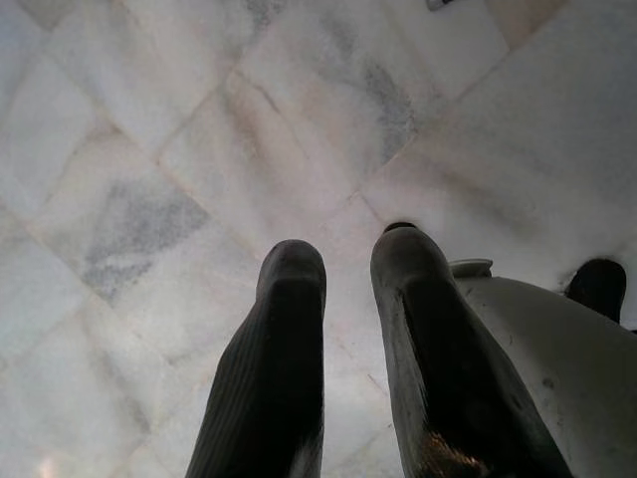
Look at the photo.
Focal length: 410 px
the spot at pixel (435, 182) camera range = 619 millimeters
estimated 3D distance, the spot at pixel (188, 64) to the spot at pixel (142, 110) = 107 millimeters
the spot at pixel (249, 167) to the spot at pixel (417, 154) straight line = 263 millimeters
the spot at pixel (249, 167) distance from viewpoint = 651 millimeters
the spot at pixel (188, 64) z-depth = 647 millimeters
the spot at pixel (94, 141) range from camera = 682 millimeters
